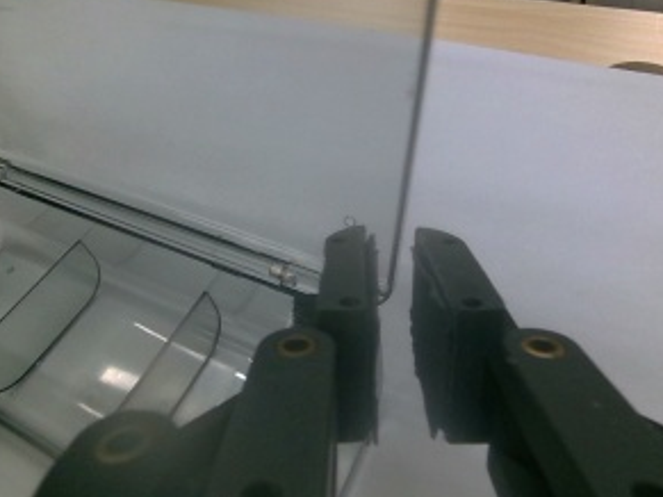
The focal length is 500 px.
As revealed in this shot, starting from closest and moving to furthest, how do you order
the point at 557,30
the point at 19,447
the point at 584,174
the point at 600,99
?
the point at 19,447 → the point at 584,174 → the point at 600,99 → the point at 557,30

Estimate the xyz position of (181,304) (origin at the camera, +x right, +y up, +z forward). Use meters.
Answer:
(-0.056, -0.021, 0.188)

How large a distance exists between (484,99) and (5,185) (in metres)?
0.21

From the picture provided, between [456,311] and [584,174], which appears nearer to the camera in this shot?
[456,311]

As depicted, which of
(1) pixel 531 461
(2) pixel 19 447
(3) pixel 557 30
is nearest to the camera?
(1) pixel 531 461

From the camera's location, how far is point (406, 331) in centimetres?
17.1

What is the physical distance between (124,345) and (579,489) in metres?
0.17

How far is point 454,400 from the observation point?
73 mm

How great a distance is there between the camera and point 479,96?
24.3 cm

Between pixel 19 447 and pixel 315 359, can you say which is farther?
pixel 19 447

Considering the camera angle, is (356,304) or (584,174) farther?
(584,174)

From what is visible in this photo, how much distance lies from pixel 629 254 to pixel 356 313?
14.9 centimetres

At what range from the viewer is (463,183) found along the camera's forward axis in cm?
20.9

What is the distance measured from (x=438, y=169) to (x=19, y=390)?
0.18 meters

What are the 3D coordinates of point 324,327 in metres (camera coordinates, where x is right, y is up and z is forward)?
(-0.001, -0.011, 0.073)

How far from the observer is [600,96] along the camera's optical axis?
232mm

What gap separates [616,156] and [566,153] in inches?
0.81

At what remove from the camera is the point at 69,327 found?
7.43 inches

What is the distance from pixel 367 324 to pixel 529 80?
22.0 cm

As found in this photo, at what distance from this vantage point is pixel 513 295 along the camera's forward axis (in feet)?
0.57

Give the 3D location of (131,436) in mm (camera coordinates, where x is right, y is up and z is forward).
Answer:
(-22, -21, 57)

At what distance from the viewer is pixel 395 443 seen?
0.15 m

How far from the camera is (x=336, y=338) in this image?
7.2 centimetres
